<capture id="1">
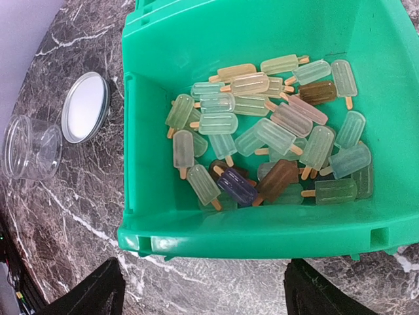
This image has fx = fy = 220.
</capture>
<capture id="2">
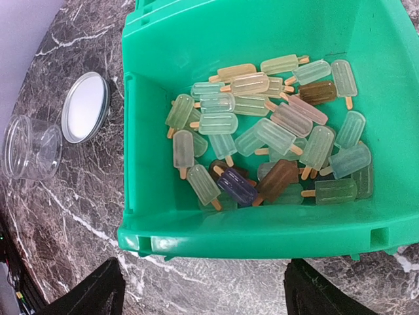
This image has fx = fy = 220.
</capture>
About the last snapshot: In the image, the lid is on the left.
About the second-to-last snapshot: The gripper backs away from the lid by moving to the right.
